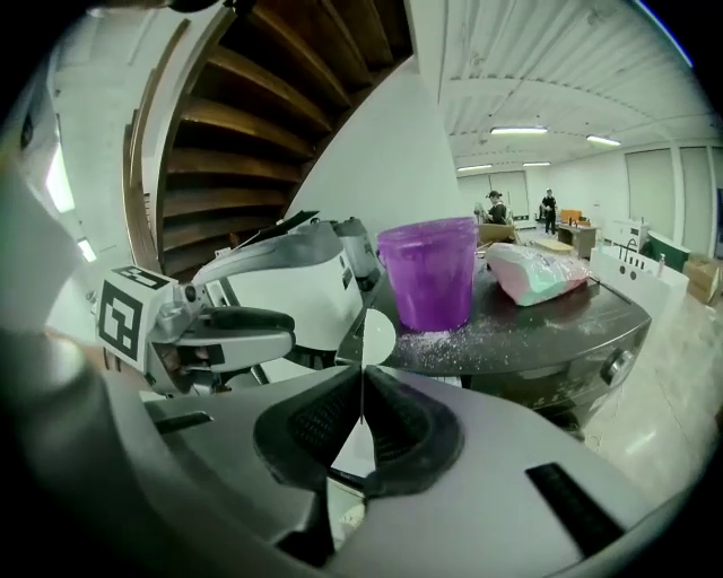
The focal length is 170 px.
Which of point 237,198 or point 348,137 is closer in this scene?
point 237,198

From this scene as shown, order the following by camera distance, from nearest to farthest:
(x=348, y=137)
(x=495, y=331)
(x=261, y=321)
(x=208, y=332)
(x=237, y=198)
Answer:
(x=208, y=332) → (x=261, y=321) → (x=495, y=331) → (x=237, y=198) → (x=348, y=137)

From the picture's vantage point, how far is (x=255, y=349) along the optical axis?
0.127 metres

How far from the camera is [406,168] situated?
4.317 feet

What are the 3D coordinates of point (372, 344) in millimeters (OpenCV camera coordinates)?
(7, 48, 128)

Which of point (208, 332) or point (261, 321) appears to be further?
point (261, 321)

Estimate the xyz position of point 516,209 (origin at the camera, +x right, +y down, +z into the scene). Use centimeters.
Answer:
(486.1, -234.8, 409.7)

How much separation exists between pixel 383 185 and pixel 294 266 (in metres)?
1.328

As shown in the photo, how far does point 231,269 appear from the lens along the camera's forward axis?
429 mm

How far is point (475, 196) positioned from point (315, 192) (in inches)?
200.62

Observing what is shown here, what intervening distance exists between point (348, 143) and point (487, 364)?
1799 mm

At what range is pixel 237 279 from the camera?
0.425 m

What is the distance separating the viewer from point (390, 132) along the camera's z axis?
1200mm

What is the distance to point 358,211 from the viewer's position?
155.5 centimetres

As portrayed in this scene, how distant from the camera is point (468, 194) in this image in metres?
4.396

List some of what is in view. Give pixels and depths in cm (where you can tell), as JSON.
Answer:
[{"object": "thin scoop", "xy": [376, 335]}, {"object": "tub", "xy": [429, 276], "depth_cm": 23.1}]

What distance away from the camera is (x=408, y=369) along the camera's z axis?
21.2 centimetres

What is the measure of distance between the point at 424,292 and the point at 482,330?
0.117m
